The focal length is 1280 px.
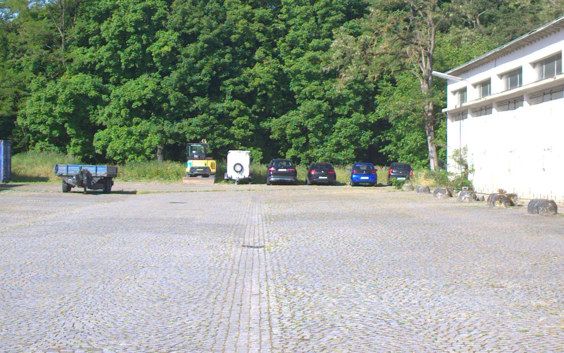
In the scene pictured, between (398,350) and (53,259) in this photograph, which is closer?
(398,350)

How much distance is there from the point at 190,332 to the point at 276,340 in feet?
2.78

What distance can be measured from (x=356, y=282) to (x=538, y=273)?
2.48 meters

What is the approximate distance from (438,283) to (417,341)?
5.02m

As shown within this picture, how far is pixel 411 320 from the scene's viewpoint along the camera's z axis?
1206 centimetres

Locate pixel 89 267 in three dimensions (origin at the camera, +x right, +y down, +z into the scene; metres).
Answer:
(-2.72, 1.28, 18.05)

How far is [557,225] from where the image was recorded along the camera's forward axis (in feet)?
93.3

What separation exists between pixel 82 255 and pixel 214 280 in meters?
4.39

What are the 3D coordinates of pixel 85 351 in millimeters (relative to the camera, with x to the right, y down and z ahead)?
(-1541, 1366, 10038)

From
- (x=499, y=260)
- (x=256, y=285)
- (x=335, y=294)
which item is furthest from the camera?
(x=499, y=260)

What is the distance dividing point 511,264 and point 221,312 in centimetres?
646

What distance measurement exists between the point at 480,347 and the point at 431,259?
370 inches

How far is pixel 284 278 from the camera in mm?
16969

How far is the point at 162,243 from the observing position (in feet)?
78.7

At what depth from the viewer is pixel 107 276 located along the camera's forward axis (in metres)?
16.9

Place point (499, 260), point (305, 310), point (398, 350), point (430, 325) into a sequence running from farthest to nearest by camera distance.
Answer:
point (499, 260), point (305, 310), point (430, 325), point (398, 350)

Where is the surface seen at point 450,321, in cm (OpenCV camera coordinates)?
(157, 134, 1196)

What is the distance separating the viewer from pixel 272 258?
2096 centimetres

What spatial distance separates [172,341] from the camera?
10.9 metres

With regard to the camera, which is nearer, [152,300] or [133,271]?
[152,300]

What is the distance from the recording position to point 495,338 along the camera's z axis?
10.7 meters

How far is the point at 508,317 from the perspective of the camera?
39.6 feet
